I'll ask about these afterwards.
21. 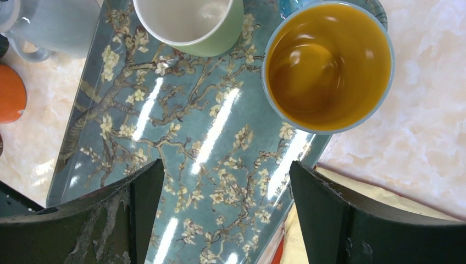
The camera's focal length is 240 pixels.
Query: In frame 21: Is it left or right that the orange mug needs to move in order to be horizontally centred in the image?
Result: right
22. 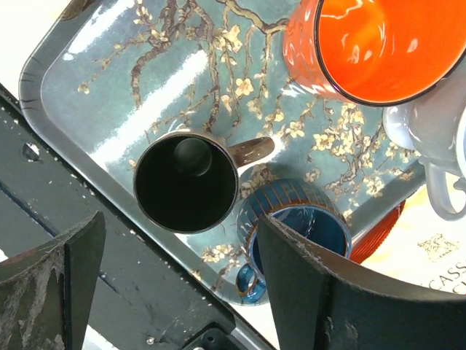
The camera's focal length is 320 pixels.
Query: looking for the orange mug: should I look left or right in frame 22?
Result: right
